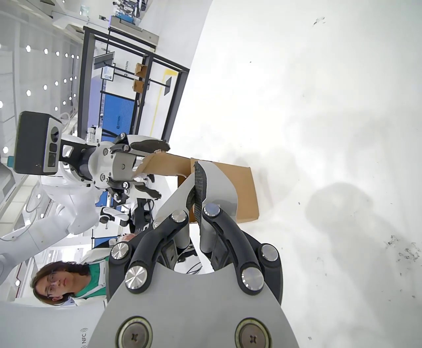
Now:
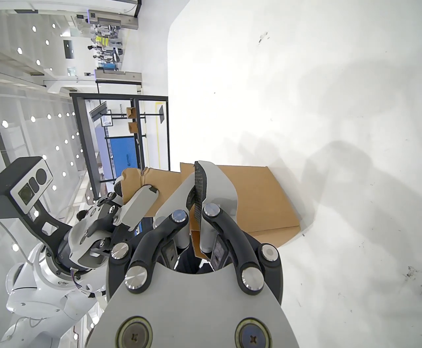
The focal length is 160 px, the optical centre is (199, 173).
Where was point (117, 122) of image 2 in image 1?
[119, 79]
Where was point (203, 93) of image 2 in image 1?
[237, 61]
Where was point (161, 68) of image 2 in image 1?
[181, 38]
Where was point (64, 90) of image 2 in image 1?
[70, 28]
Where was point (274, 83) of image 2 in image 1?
[317, 64]
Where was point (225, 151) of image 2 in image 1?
[242, 121]
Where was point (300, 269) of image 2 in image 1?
[288, 233]
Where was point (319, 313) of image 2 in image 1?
[295, 275]
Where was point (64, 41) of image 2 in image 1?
out of view
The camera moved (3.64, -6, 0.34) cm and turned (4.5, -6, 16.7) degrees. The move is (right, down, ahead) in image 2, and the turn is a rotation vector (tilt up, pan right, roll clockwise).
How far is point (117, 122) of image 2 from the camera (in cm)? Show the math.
Same point in image 1: (119, 79)
Lens distortion: small
Corrected for the turn = (119, 79) rotated by (-4.5, 6, -16.7) degrees = (122, 121)
Disparity in x = 122 - 117 = 5 px, too small to triangulate
Estimated depth ≈ 351.4 cm
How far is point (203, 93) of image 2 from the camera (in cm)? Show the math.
Same point in image 1: (237, 61)
Lens distortion: too large to triangulate
Estimated depth ≈ 31.6 cm
